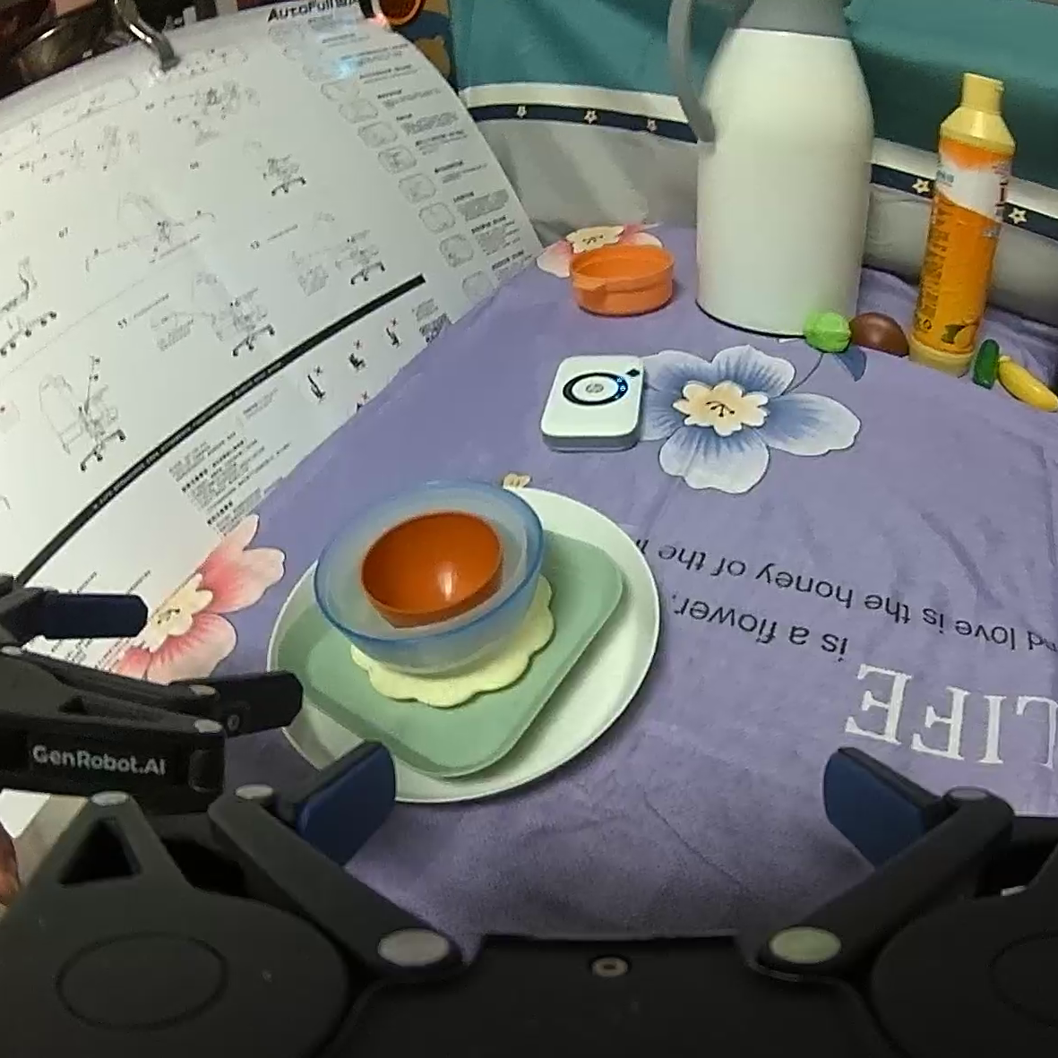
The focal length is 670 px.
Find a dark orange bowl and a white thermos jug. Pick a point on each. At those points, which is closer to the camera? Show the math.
Dark orange bowl: pixel (440, 563), depth ~ 30.9 cm
White thermos jug: pixel (778, 119), depth ~ 37.9 cm
Compare the depths: 30.9 < 37.9
Closer: dark orange bowl
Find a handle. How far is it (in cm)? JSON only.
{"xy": [679, 21], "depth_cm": 33.3}
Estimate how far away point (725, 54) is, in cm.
37.1
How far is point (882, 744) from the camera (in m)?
0.264
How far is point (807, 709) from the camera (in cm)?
28.0
